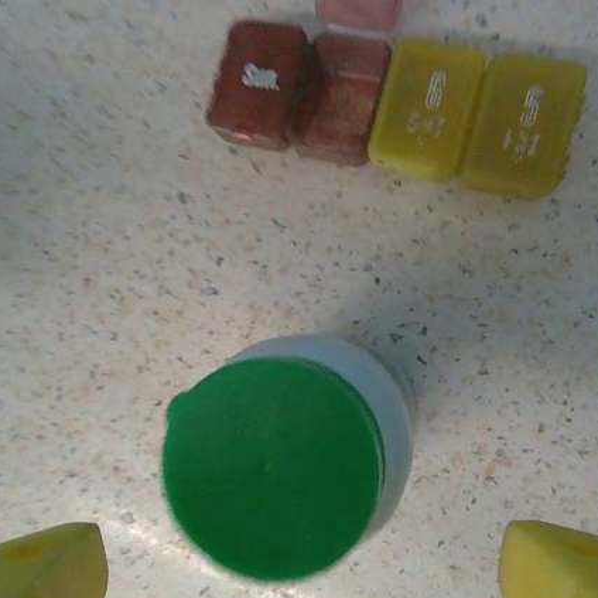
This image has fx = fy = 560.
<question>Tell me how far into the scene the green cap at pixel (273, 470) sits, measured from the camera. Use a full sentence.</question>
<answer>From where the picture was taken, the green cap at pixel (273, 470) is about 9.5 centimeters away.</answer>
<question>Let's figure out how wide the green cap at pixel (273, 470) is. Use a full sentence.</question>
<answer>The estimated width of the green cap at pixel (273, 470) is 3.9 centimeters.</answer>
